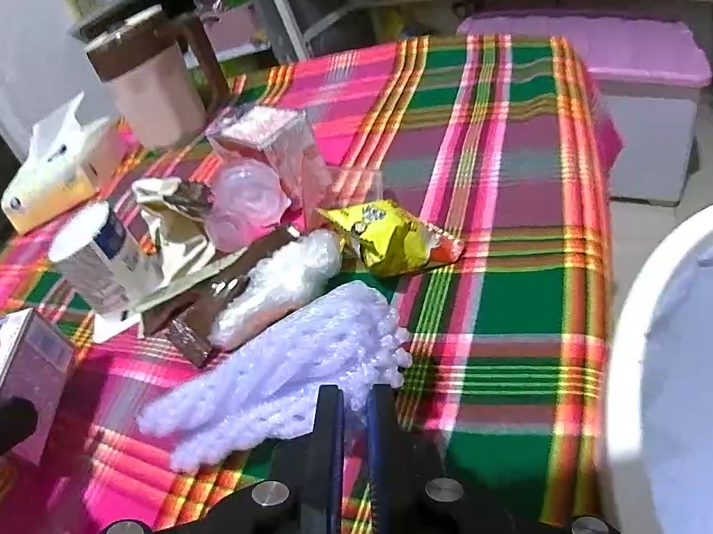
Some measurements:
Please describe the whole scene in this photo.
A table covered with a colourful plaid cloth holds a cluttered pile of wrappers, small containers, clear plastic pieces and a soft, pale, stringy bundle. A jug with a brown lid and a tissue pack sit toward the back left, and a black gripper reaches in from the bottom. A round white container is at the right edge, and a storage box with a pinkish-purple lid is in the background.
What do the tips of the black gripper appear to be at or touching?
The pale lavender, stringy bundle
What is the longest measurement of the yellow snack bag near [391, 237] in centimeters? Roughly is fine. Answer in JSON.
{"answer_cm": 6}
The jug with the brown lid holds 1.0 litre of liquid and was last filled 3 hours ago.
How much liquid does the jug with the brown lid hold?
The jug with the brown lid holds 1.0 litre of liquid.
